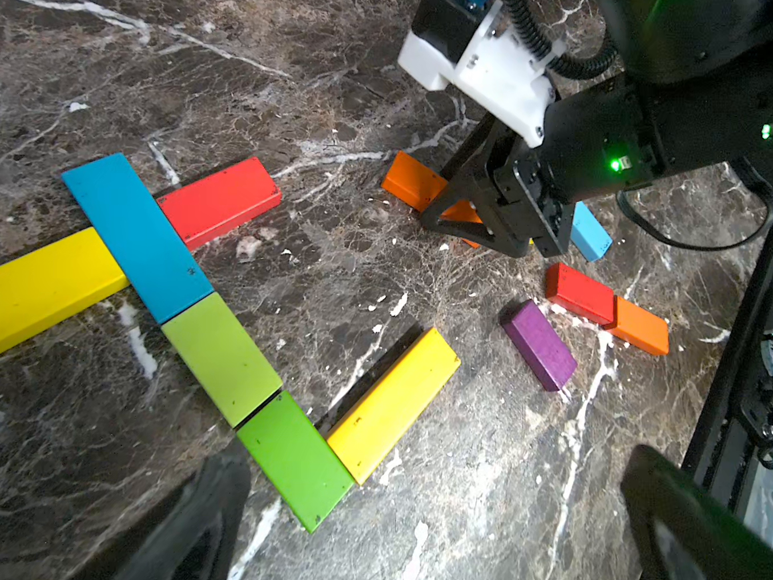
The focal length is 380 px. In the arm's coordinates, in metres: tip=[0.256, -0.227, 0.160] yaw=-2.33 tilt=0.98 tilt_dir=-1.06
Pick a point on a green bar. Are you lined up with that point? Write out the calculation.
Green bar: pixel (292, 458)
Spot straight below the gripper: (328, 453)
Gap right in the picture ≈ -0.018 m
Gap up in the picture ≈ -0.002 m
Picture right, in the arm's axes = (cos(yaw), sin(yaw)) = (cos(-2.33), sin(-2.33)) = (-0.688, -0.725)
Picture up, in the arm's axes = (-sin(yaw), cos(yaw)) = (0.725, -0.688)
Move = gap right * picture right + gap up * picture up = -0.018 * (-0.688, -0.725) + (-0.002) * (0.725, -0.688) = (0.011, 0.014) m
Goal = tip + move = (0.256, -0.227) + (0.011, 0.014) = (0.267, -0.213) m
Length of the move = sqrt(0.011^2 + 0.014^2) = 0.018 m
Lined up (within 0.02 m)? 0.018 < 0.02, so yes
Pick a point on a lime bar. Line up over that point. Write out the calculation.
Lime bar: pixel (221, 359)
Spot straight below the gripper: (328, 453)
Gap right in the picture ≈ -0.060 m
Gap up in the picture ≈ 0.041 m
Picture right, in the arm's axes = (cos(yaw), sin(yaw)) = (cos(-2.33), sin(-2.33)) = (-0.688, -0.725)
Picture up, in the arm's axes = (-sin(yaw), cos(yaw)) = (0.725, -0.688)
Move = gap right * picture right + gap up * picture up = -0.060 * (-0.688, -0.725) + 0.041 * (0.725, -0.688) = (0.071, 0.015) m
Goal = tip + move = (0.256, -0.227) + (0.071, 0.015) = (0.327, -0.212) m
Length of the move = sqrt(0.071^2 + 0.015^2) = 0.073 m
Lined up before the move (within 0.02 m)? 0.073 >= 0.02, so no
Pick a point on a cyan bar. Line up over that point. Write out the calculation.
Cyan bar: pixel (135, 237)
Spot straight below the gripper: (328, 453)
Gap right in the picture ≈ -0.111 m
Gap up in the picture ≈ 0.096 m
Picture right, in the arm's axes = (cos(yaw), sin(yaw)) = (cos(-2.33), sin(-2.33)) = (-0.688, -0.725)
Picture up, in the arm's axes = (-sin(yaw), cos(yaw)) = (0.725, -0.688)
Move = gap right * picture right + gap up * picture up = -0.111 * (-0.688, -0.725) + 0.096 * (0.725, -0.688) = (0.146, 0.014) m
Goal = tip + move = (0.256, -0.227) + (0.146, 0.014) = (0.402, -0.213) m
Length of the move = sqrt(0.146^2 + 0.014^2) = 0.147 m
Lined up before the move (within 0.02 m)? 0.147 >= 0.02, so no
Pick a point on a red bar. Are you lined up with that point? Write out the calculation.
Red bar: pixel (218, 201)
Spot straight below the gripper: (328, 453)
Gap right in the picture ≈ -0.078 m
Gap up in the picture ≈ 0.124 m
Picture right, in the arm's axes = (cos(yaw), sin(yaw)) = (cos(-2.33), sin(-2.33)) = (-0.688, -0.725)
Picture up, in the arm's axes = (-sin(yaw), cos(yaw)) = (0.725, -0.688)
Move = gap right * picture right + gap up * picture up = -0.078 * (-0.688, -0.725) + 0.124 * (0.725, -0.688) = (0.144, -0.029) m
Goal = tip + move = (0.256, -0.227) + (0.144, -0.029) = (0.400, -0.256) m
Length of the move = sqrt(0.144^2 + (-0.029)^2) = 0.147 m
Lined up (within 0.02 m)? 0.147 >= 0.02, so no
